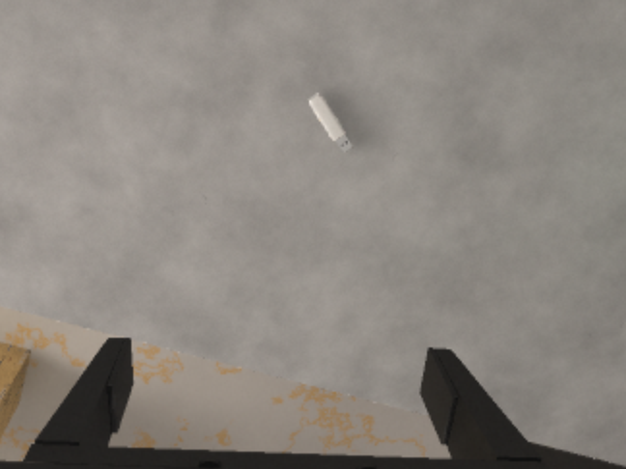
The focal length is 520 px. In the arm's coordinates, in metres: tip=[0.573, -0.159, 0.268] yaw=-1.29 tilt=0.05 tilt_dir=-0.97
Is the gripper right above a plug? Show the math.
Plug: at (329, 122)
Where the gripper would land: (248, 155)
Gap right in the image ≈ 0.059 m
Gap up in the image ≈ 0.030 m
Image right, in the arm's axes = (cos(yaw), sin(yaw)) = (cos(-1.29), sin(-1.29)) = (0.277, -0.961)
Image up, in the arm's axes = (-sin(yaw), cos(yaw)) = (0.961, 0.277)
Move = gap right × image right + gap up × image up = 0.059 × (0.277, -0.961) + 0.030 × (0.961, 0.277) = (0.045, -0.048) m
New position = tip + move = (0.573, -0.159) + (0.045, -0.048) = (0.618, -0.207) m
Length of the move = √(0.045² + (-0.048)²) = 0.066 m
Lined up (within 0.02 m)? 0.066 ≥ 0.02, so no
